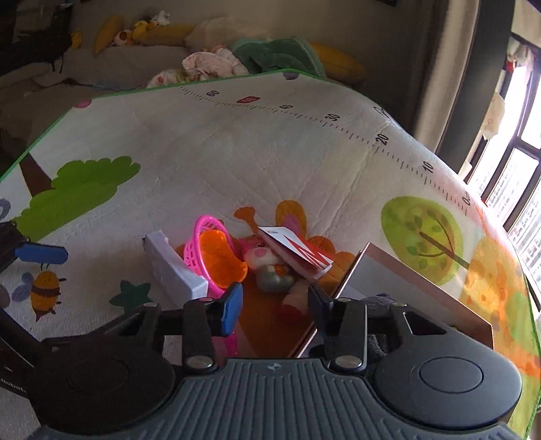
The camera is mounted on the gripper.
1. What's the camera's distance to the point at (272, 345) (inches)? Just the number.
8.3
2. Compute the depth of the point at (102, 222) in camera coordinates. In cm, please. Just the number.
26.4
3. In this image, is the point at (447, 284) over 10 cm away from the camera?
yes
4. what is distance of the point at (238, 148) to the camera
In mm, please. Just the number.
389
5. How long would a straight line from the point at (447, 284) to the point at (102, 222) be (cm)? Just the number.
49.2
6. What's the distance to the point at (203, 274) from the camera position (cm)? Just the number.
19.5
